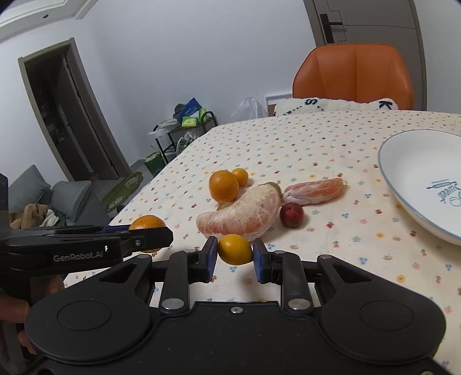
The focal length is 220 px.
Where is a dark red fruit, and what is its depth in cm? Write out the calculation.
Position in the image: (292, 214)
Endpoints: (291, 202), (291, 227)
Span in the image = 227 - 202 = 25 px
Physical span ~ 2.5 cm
Distance = focal length * physical span / span in the image = 220 * 2.5 / 25 = 22.0 cm
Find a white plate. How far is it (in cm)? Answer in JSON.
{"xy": [420, 166], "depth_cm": 20.1}
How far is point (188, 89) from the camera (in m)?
1.82
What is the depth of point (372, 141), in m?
0.29
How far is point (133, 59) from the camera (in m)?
1.75
